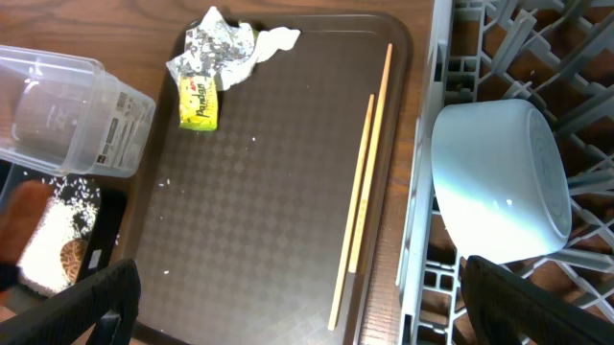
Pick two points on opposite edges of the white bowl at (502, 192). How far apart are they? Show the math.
Actual span ~ 10.0 cm
Edges: (485, 103), (514, 260)
Span in pixels = sqrt((514 - 485)**2 + (260 - 103)**2) = 160 px
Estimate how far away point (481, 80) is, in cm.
28.6
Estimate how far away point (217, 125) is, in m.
0.386
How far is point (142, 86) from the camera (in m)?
0.437
